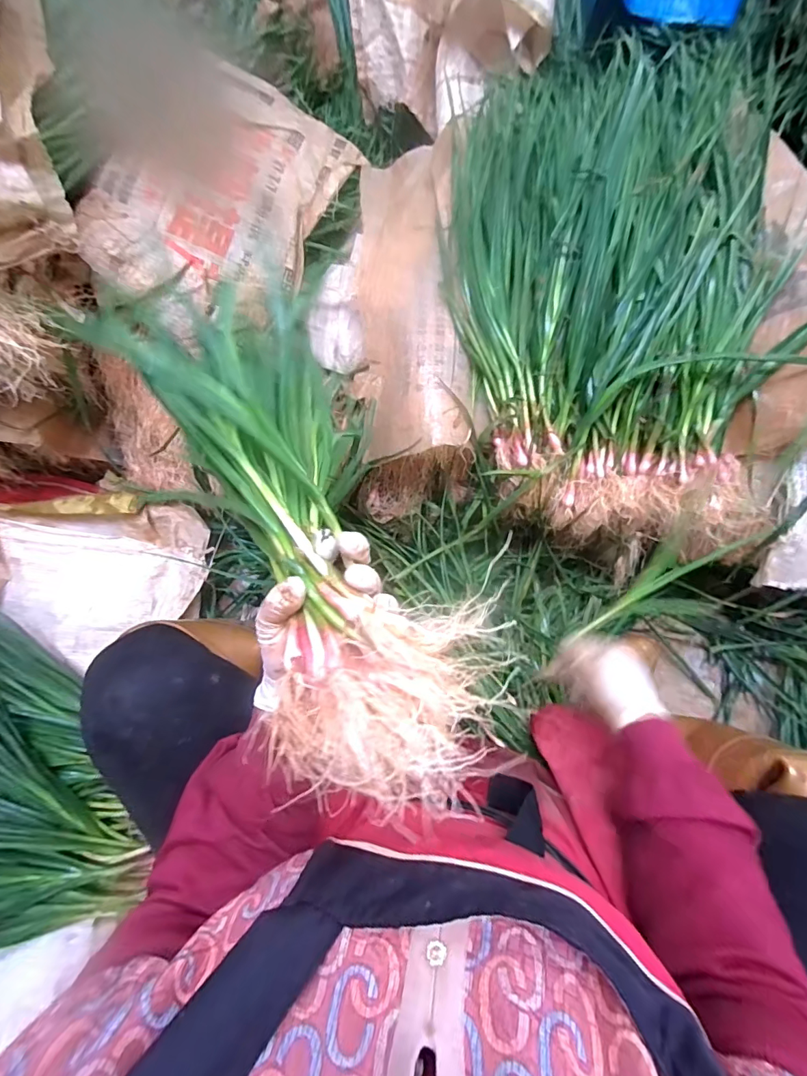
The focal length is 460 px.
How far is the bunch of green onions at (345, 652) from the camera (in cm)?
31.4
